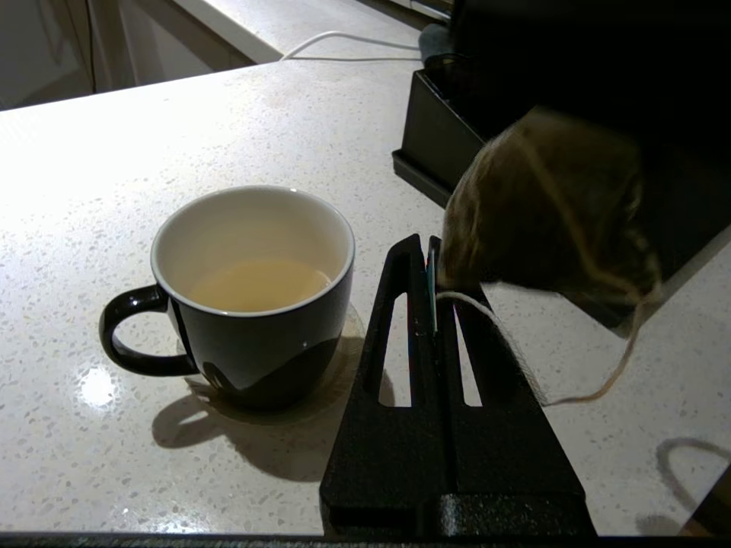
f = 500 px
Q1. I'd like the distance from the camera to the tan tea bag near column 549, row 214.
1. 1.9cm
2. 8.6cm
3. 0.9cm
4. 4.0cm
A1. 2

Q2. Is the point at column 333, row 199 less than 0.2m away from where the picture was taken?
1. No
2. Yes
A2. 1

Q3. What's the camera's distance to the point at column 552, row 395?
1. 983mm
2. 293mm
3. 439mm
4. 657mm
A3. 2

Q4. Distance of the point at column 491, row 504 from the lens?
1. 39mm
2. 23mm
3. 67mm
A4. 3

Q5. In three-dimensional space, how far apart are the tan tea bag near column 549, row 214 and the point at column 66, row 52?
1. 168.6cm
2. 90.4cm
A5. 1

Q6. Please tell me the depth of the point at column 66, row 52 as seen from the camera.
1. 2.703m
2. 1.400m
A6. 2

